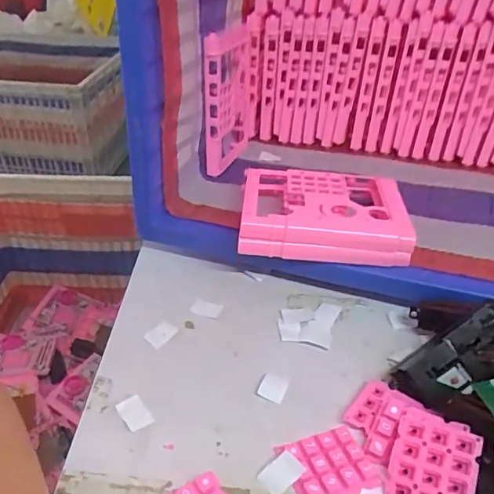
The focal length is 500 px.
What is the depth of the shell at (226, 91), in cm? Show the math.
Endpoints: (226, 29), (227, 168)
Physical size ~ 18.2 cm
Size in the image = sqrt((227 - 226)**2 + (168 - 29)**2) = 139 px
Depth = focal length * physical size / size in the image = 500 * 18.2 / 139 = 65.5 cm
